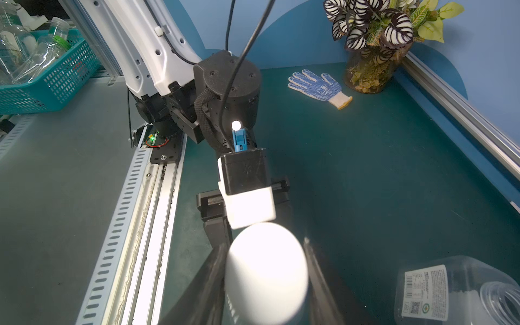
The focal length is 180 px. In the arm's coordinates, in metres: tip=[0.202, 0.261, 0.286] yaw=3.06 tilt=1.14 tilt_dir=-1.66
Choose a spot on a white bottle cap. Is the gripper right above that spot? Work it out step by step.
White bottle cap: pixel (266, 270)
Going straight down, the gripper lands at: (270, 257)
Offset right in the image ≈ -0.003 m
Offset up in the image ≈ -0.006 m
Image right, in the arm's axes = (cos(yaw), sin(yaw)) = (cos(3.06), sin(3.06)) = (-0.997, 0.082)
Image up, in the arm's axes = (-sin(yaw), cos(yaw)) = (-0.082, -0.997)
Move = offset right × image right + offset up × image up = -0.003 × (-0.997, 0.082) + (-0.006) × (-0.082, -0.997) = (0.003, 0.006) m
Goal = tip + move = (0.202, 0.261) + (0.003, 0.006) = (0.205, 0.267) m
Distance to move = √(0.003² + 0.006²) = 0.007 m
Lined up (within 0.02 m)? 0.007 < 0.02, so yes
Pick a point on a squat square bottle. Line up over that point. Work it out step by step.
Squat square bottle: pixel (456, 292)
Going straight down, the gripper lands at: (270, 257)
Offset right in the image ≈ 0.220 m
Offset up in the image ≈ -0.003 m
Image right, in the arm's axes = (cos(yaw), sin(yaw)) = (cos(3.06), sin(3.06)) = (-0.997, 0.082)
Image up, in the arm's axes = (-sin(yaw), cos(yaw)) = (-0.082, -0.997)
Move = offset right × image right + offset up × image up = 0.220 × (-0.997, 0.082) + (-0.003) × (-0.082, -0.997) = (-0.219, 0.021) m
Goal = tip + move = (0.202, 0.261) + (-0.219, 0.021) = (-0.017, 0.282) m
Distance to move = √((-0.219)² + 0.021²) = 0.220 m
Lined up before the move (within 0.02 m)? 0.220 ≥ 0.02, so no
